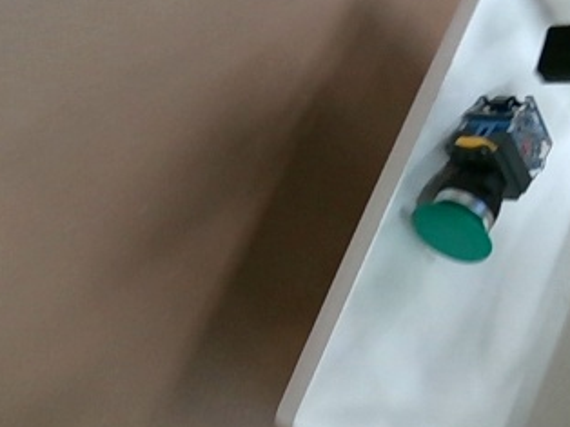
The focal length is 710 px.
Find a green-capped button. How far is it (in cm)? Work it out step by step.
Position in the image: (447, 228)
Edges: (414, 210), (490, 248)
Span in the image = √((490 - 414)² + (248 - 210)²) = 85 px
Actual span ≈ 3.9 cm
Depth = focal length · actual span / span in the image = 710 · 3.9 / 85 = 32.6 cm
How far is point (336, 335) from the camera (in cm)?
27.7
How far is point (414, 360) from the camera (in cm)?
33.6
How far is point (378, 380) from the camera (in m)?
0.319
